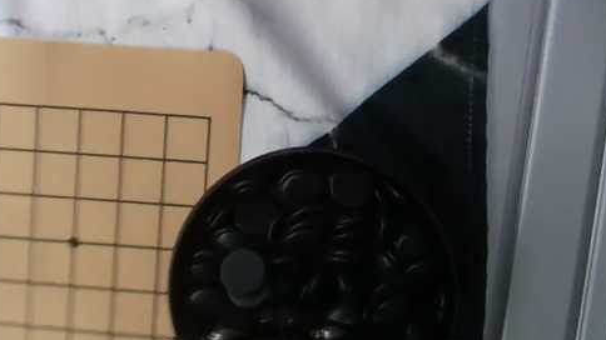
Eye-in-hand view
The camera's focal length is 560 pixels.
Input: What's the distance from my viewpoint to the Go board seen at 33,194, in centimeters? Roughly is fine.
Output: 30 centimeters
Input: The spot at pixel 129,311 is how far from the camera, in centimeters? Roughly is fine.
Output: 30 centimeters
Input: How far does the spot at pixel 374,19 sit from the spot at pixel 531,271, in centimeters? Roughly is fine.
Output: 15 centimeters
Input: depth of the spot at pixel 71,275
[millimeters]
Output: 299 millimeters
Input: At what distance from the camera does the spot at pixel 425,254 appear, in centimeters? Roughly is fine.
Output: 26 centimeters
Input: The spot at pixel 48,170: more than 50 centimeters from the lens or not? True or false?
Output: False
